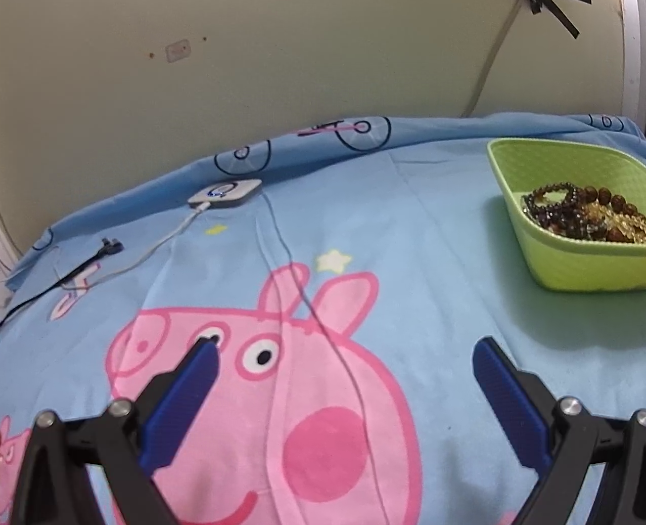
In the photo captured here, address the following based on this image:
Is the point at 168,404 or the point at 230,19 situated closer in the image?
the point at 168,404

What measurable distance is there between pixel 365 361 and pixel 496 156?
21.5 centimetres

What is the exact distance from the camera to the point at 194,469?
0.128 meters

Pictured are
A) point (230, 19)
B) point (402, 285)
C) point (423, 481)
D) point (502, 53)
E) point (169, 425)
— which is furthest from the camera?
point (502, 53)

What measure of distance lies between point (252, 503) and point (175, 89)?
435 mm

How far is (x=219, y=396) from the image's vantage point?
0.535 feet

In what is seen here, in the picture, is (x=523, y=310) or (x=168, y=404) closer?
(x=168, y=404)

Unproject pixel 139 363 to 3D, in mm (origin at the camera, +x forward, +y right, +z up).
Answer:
(192, -136, -74)

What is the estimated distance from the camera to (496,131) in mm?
338

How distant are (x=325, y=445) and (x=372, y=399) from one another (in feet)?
0.109

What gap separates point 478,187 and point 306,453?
27.7 cm

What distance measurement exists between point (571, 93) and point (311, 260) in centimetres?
50.9

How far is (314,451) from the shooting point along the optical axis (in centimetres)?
12.9

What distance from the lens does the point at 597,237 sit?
16.4cm

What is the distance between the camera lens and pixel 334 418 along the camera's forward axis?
0.463ft

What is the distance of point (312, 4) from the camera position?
281 mm

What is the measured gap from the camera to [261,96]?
1.158 ft

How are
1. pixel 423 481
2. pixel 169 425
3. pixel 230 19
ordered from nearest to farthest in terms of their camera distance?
pixel 169 425
pixel 423 481
pixel 230 19

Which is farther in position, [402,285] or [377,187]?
[377,187]

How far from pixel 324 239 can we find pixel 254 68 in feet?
0.822

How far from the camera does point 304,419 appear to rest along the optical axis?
14.4 centimetres

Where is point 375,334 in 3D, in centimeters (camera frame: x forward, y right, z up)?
(17.5, 3.0, -4.2)

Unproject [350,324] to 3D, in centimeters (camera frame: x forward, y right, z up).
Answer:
(18.5, 1.6, -3.7)
